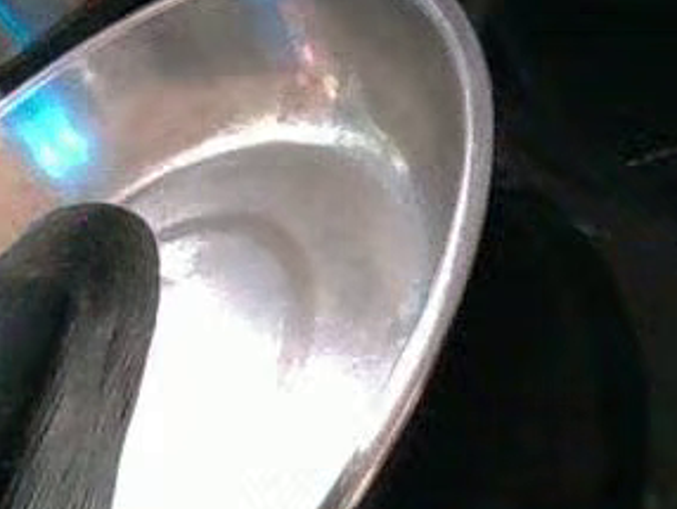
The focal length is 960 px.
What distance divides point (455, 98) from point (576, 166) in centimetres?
3.6

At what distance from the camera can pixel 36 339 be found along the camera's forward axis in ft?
0.23

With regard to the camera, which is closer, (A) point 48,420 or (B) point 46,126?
(A) point 48,420

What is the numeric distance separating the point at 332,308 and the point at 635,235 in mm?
56

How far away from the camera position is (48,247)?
0.08 metres

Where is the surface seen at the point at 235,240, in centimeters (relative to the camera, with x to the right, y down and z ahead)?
(-2.2, -0.4, 20.5)

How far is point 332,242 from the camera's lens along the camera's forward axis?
0.19 meters

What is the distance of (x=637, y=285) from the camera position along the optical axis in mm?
149

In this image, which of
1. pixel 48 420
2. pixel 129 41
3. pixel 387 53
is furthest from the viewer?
pixel 129 41

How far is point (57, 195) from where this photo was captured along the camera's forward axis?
0.788 ft

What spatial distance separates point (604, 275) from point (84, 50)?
0.14m

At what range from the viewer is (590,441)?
13.7cm

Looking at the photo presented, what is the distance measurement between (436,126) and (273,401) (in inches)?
2.24

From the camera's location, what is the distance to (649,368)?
0.457 feet

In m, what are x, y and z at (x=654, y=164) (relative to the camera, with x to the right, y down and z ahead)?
(0.053, -0.016, 0.160)

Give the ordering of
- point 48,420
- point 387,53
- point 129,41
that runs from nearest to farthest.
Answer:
point 48,420, point 387,53, point 129,41

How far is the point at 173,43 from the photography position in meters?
0.22

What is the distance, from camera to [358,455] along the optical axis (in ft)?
0.35

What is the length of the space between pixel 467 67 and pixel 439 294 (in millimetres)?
39

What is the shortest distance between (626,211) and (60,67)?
147 mm

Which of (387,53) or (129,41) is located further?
(129,41)

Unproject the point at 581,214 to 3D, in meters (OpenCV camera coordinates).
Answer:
(0.042, -0.007, 0.163)
